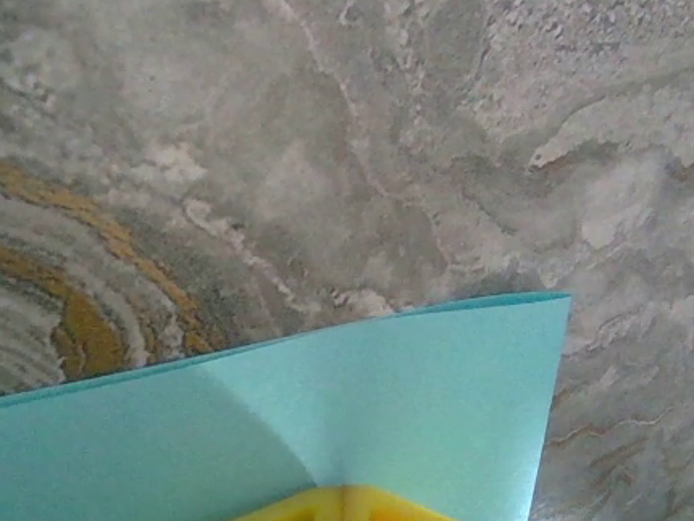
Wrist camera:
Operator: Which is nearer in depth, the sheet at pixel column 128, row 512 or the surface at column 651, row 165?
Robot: the sheet at pixel column 128, row 512
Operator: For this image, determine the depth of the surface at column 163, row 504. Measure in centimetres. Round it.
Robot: 7 centimeters
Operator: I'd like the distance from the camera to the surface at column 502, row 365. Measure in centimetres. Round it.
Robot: 10 centimeters
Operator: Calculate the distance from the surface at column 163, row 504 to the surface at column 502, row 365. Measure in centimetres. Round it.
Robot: 6 centimeters
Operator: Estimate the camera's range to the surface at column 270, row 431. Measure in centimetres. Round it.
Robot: 8 centimeters
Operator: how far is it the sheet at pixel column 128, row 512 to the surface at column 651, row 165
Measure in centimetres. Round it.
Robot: 10 centimeters
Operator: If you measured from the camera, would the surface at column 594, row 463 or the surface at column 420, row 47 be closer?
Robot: the surface at column 420, row 47
